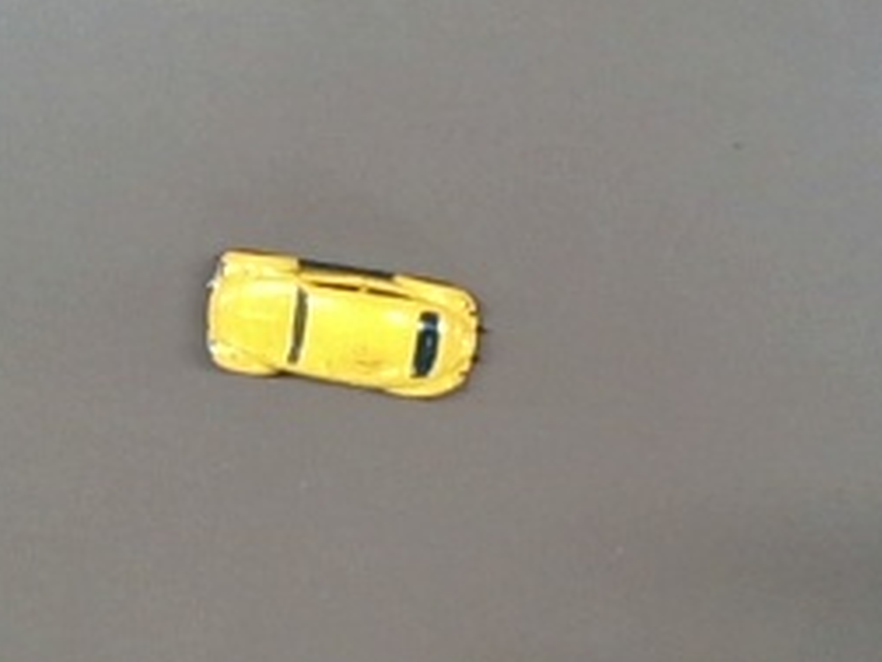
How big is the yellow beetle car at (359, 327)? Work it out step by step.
Real size ≈ 10.5 cm
Endpoints: (207, 306), (474, 343)
Apparent size = √((474 - 207)² + (343 - 306)²) = 270 px
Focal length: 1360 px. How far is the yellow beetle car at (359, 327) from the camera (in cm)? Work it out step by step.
Distance from the camera = focal length · real size / apparent size = 1360 · 10.5 / 270 = 52.9 cm
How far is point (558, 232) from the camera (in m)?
0.54
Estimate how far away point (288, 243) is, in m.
0.54
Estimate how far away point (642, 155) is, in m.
0.53
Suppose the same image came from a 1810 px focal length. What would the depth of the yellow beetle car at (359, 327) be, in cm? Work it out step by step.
Distance from the camera = focal length · real size / apparent size = 1810 · 10.5 / 270 = 70.4 cm
